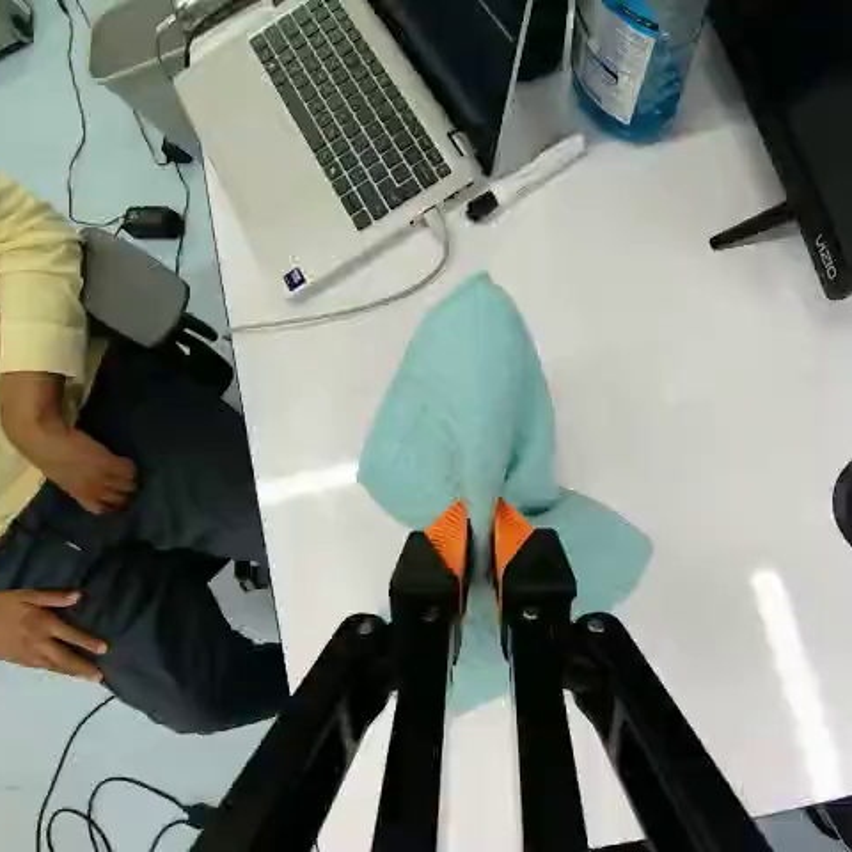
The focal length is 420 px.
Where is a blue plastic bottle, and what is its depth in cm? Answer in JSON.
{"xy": [634, 45], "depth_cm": 29.5}
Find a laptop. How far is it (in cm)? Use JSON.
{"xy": [347, 114], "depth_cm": 40.3}
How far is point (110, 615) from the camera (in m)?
0.580
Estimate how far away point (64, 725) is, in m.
1.218
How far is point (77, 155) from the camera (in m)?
1.495
